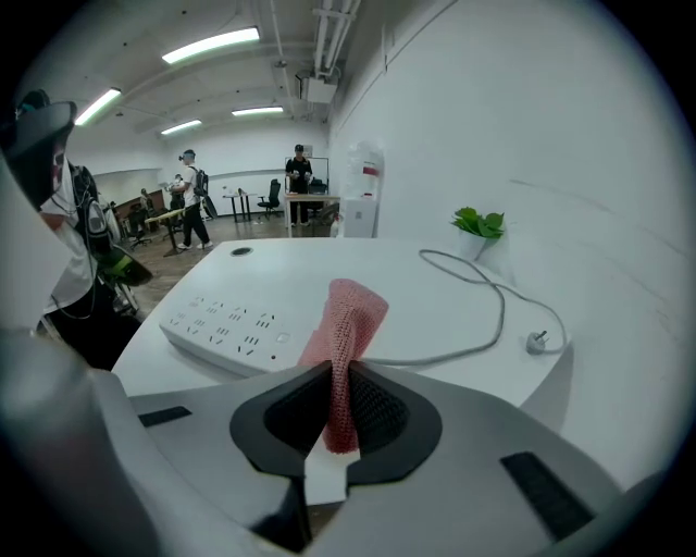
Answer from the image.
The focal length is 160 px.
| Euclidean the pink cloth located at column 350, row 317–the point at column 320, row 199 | 122.9 inches |
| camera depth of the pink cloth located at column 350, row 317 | 4.5 inches |
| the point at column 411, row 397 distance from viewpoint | 2.4 inches |
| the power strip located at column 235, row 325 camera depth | 7.0 inches |
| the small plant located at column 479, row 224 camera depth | 16.2 inches |
